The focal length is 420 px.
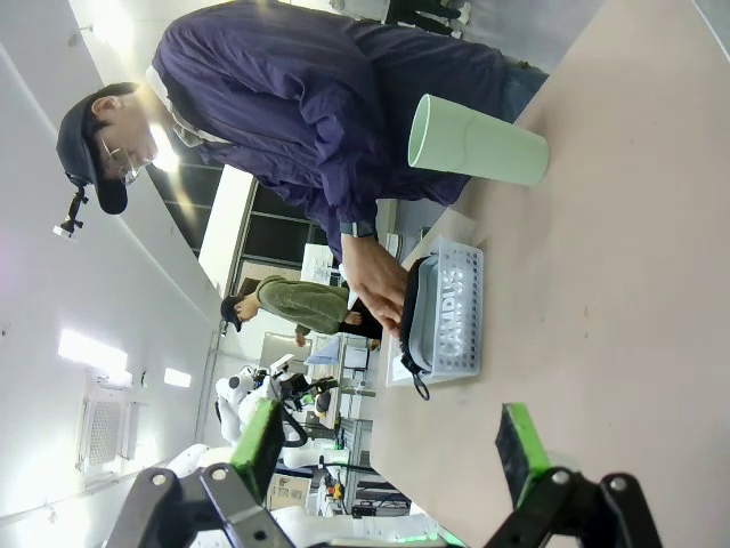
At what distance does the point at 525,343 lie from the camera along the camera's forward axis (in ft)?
1.55

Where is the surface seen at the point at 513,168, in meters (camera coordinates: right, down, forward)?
(0.179, -0.137, 0.445)

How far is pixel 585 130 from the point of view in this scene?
1.219 feet

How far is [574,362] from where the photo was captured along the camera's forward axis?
371 millimetres

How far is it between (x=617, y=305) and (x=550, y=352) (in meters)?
0.11

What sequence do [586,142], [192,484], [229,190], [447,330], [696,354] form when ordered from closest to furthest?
[192,484] < [696,354] < [586,142] < [447,330] < [229,190]

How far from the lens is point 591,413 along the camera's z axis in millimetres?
325

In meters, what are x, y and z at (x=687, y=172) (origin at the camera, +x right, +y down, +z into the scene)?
(0.244, -0.085, 0.231)

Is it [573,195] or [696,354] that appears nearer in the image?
[696,354]

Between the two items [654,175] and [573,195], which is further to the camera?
[573,195]

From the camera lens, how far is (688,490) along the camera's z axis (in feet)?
0.63

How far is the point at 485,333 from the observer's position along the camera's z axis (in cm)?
56.9

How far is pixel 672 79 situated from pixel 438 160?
254 millimetres

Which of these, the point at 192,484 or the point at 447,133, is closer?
the point at 192,484

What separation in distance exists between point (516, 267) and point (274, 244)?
489.0cm

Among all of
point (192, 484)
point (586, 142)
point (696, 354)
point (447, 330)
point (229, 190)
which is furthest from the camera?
point (229, 190)

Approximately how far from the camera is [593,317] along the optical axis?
34.9cm

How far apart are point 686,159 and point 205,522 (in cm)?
35.3

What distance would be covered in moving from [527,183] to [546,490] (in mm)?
452

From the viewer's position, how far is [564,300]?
39.8 centimetres

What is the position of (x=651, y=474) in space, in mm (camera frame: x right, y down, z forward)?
(218, 139, 231)

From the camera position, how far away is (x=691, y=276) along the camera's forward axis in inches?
9.01

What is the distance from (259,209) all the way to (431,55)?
4.76 metres
